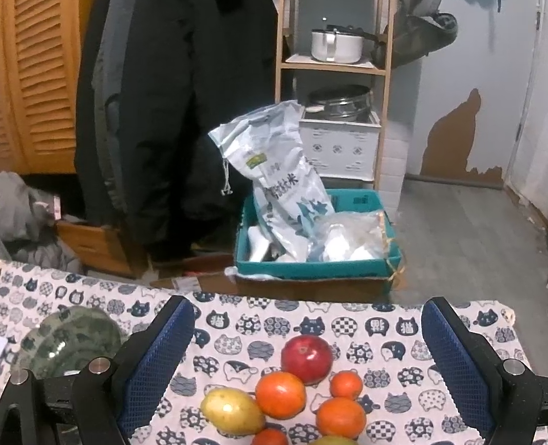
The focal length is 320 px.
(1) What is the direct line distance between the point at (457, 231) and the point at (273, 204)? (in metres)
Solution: 1.042 m
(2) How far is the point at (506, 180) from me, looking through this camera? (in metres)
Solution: 1.560 m
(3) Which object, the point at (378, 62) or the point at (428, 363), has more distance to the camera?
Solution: the point at (378, 62)
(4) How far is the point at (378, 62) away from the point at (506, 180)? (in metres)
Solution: 1.368 m
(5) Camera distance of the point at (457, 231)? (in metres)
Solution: 1.297 m
